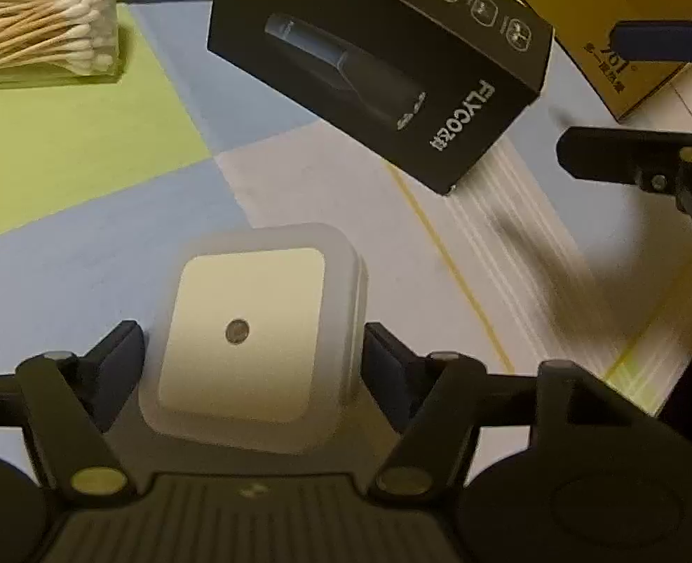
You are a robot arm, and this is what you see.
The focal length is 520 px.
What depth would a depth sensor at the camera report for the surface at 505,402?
9 centimetres.

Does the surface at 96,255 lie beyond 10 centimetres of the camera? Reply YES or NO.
YES.

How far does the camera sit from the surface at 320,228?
14 centimetres.

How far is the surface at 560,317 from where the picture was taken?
23 centimetres.

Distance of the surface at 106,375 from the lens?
11 centimetres.

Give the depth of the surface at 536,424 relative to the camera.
8 centimetres.

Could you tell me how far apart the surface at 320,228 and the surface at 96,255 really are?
9 centimetres.

